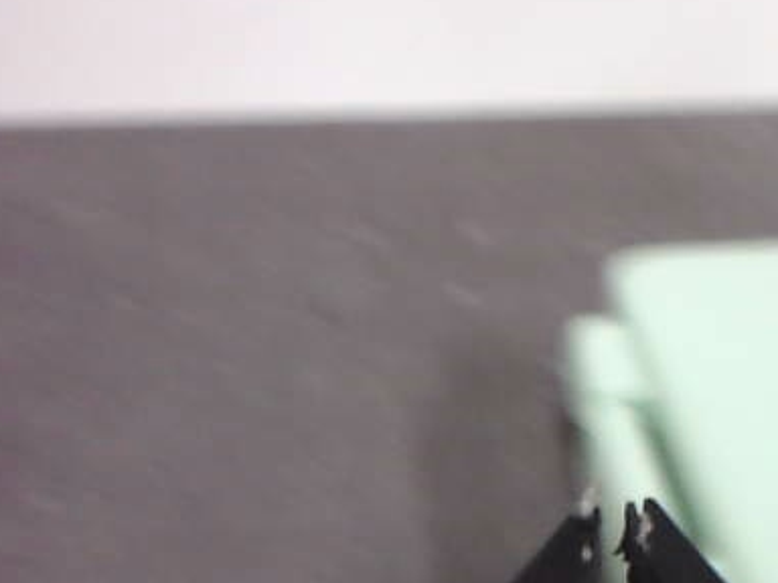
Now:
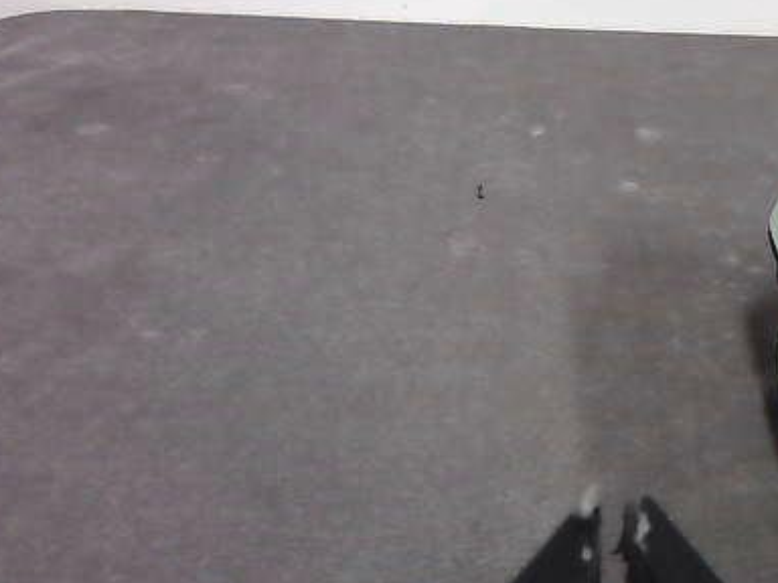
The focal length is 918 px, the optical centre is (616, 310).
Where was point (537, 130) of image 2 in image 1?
[374, 239]
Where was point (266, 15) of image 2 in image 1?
[99, 122]
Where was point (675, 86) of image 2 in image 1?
[500, 176]
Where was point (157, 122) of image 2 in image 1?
[7, 265]
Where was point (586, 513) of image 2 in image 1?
on the gripper
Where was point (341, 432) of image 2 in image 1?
[221, 582]
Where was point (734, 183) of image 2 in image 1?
[553, 282]
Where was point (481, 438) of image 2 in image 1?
[342, 571]
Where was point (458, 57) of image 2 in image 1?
[295, 158]
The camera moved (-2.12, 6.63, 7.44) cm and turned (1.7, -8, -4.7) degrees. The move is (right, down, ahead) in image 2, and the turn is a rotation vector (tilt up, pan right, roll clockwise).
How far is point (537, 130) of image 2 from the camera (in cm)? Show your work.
In image 1: (374, 239)
Lens distortion: small
Without the rotation = (374, 239) rotated by (-1.7, 8, 4.7) degrees = (513, 254)
Shift in y = 254 − 130 = 124 px
Pixels from centre = 254 − 310 = -56 px
Depth = (focal length × move down − pixels from centre × move ahead) ÷ shift = (918 × 6.63 − (-56) × 7.44) ÷ 124 = (6086.34 − (-416.64)) ÷ 124 = 6502.98 ÷ 124 = 52.4 cm
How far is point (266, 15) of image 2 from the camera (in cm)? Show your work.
In image 1: (99, 122)
Lens distortion: small
Without the rotation = (99, 122) rotated by (-1.7, 8, 4.7) degrees = (273, 127)
Shift in y = 127 − 15 = 112 px
Pixels from centre = 127 − 310 = -183 px
Depth = (focal length × move down − pixels from centre × move ahead) ÷ shift = (918 × 6.63 − (-183) × 7.44) ÷ 112 = (6086.34 − (-1361.52)) ÷ 112 = 7447.86 ÷ 112 = 66.5 cm
